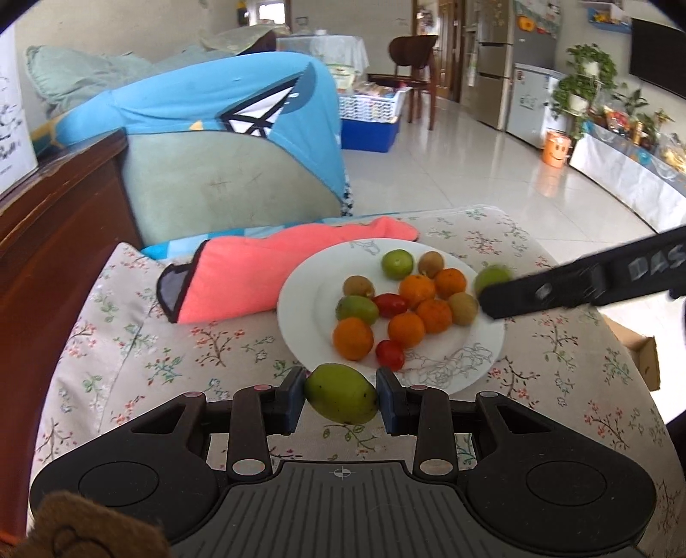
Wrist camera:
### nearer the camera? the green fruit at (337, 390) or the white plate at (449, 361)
the green fruit

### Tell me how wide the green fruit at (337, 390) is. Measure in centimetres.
about 3 cm

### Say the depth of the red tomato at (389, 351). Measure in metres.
about 0.23 m

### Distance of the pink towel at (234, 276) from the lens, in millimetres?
about 300 mm

